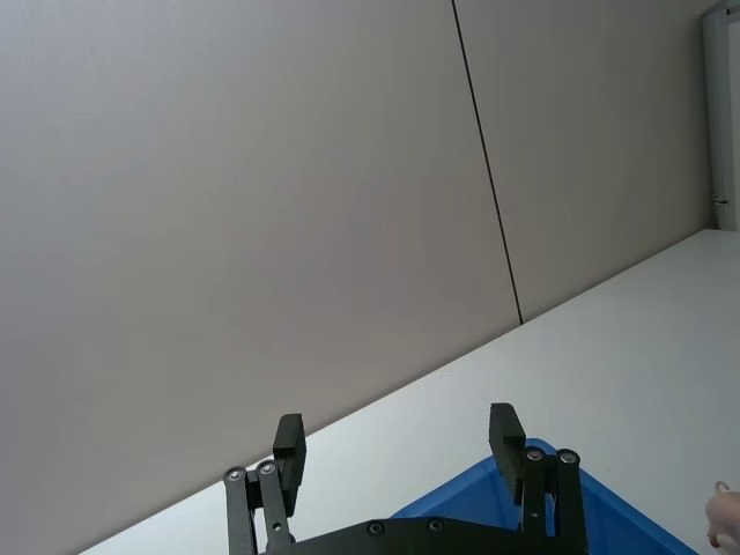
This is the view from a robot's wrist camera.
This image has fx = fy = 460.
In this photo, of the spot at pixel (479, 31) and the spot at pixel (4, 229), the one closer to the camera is the spot at pixel (4, 229).
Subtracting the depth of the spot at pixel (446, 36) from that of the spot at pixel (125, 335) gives -0.08 metres.
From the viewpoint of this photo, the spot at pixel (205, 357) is 0.52 metres away.
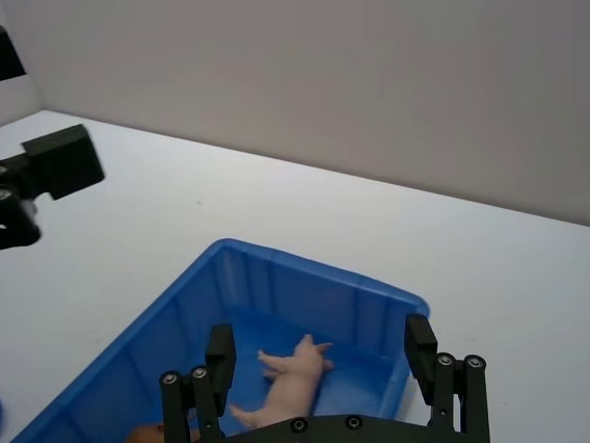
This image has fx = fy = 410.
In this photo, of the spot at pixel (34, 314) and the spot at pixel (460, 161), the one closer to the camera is the spot at pixel (34, 314).
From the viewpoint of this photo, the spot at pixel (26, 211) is 0.12 metres away.
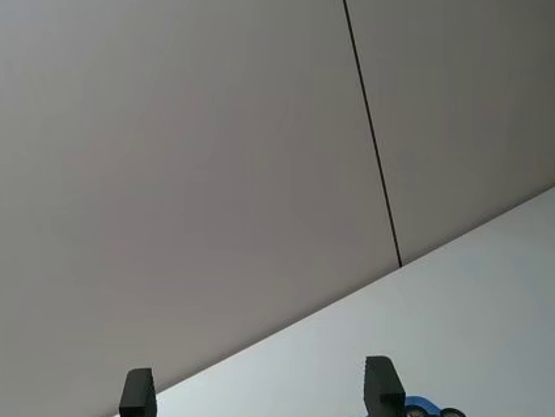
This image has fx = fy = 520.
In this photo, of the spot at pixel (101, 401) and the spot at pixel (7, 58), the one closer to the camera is the spot at pixel (7, 58).
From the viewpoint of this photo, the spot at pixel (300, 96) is 0.59 metres away.
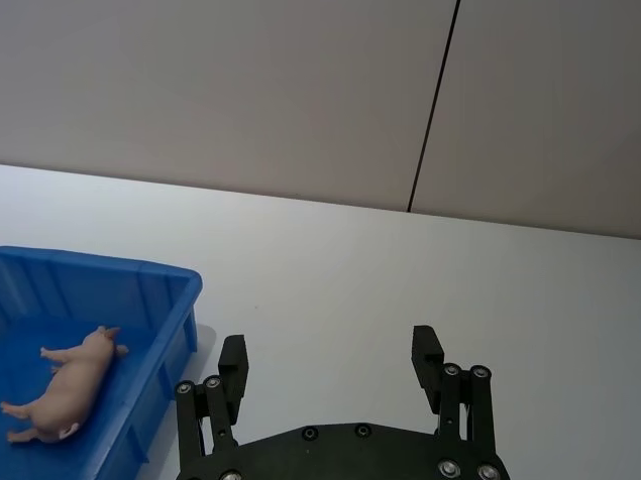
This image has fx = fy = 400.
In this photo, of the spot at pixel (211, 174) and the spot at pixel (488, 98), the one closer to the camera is the spot at pixel (488, 98).
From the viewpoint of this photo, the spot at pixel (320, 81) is 0.47 metres away.
